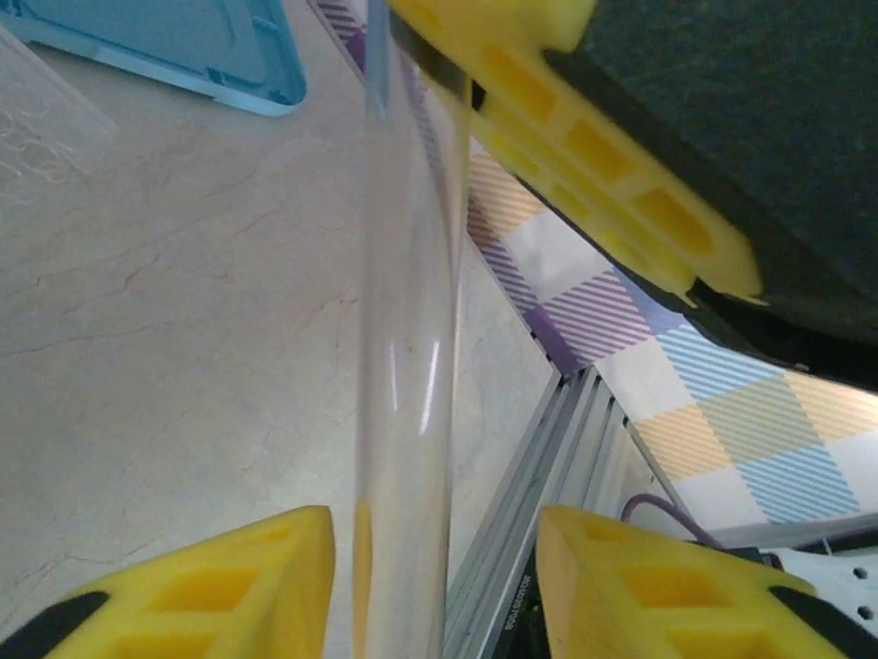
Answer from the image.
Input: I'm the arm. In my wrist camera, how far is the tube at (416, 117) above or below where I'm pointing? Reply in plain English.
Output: In the eye-in-hand camera, the up/down gap between the gripper's aim and the tube at (416, 117) is 7 centimetres up.
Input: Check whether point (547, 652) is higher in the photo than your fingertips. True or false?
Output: False.
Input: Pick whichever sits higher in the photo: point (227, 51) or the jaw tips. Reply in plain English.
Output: In the photo, point (227, 51) appears higher than the jaw tips.
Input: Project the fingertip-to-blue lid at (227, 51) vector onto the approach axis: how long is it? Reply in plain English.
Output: Ignoring sideways offset, the blue lid at (227, 51) is ahead of the fingertips along the approach axis by 34 centimetres.
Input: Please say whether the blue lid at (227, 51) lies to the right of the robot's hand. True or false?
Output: False
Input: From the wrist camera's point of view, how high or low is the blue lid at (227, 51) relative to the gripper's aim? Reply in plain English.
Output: Aligning the fingers with the blue lid at (227, 51), as seen in the wrist camera, takes a vertical move of 8 centimetres up.
